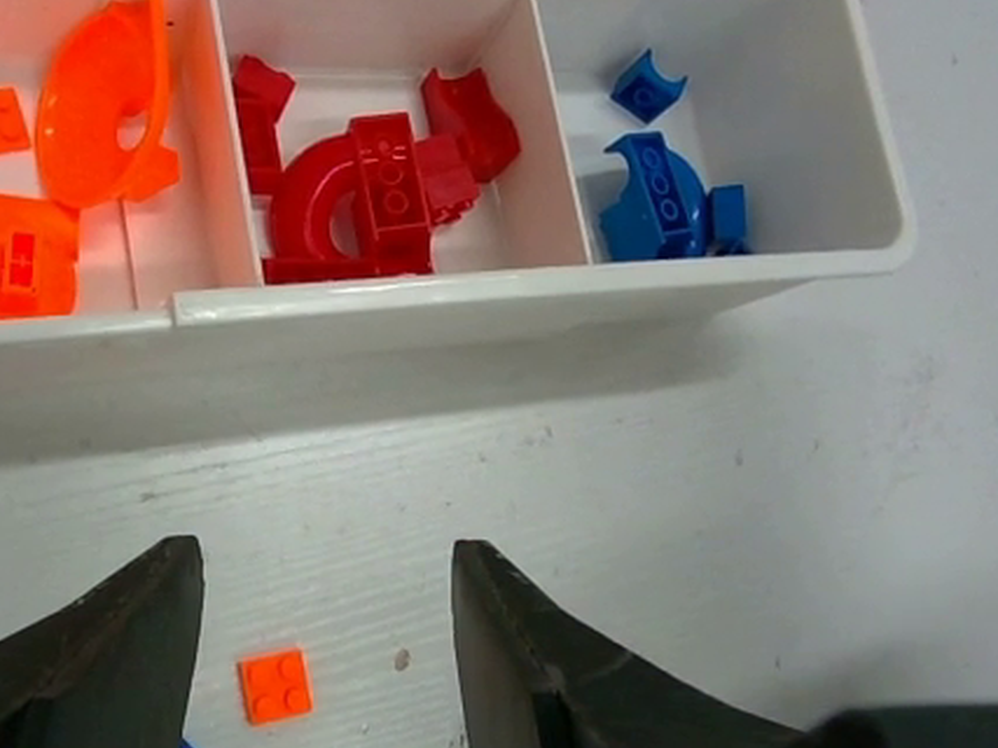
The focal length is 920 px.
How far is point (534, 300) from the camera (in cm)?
20.5
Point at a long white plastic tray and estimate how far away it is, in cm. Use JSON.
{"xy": [321, 307], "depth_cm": 18.4}
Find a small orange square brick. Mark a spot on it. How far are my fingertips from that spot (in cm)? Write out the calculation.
Where the fingertips would meet: pixel (338, 559), depth ≈ 14.9 cm
Small orange square brick: pixel (276, 686), depth ≈ 22.9 cm
Ahead = object depth - fingertip depth = 22.9 - 14.9 = 8.0 cm
Right of the fingertips ≈ -1.9 cm
Down from the fingertips ≈ 4.0 cm
Total distance = √(ahead² + right² + down²) = √(8.0² + (-1.9)² + 4.0²) = 9.1 cm
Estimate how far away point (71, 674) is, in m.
0.09
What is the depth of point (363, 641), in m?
0.24
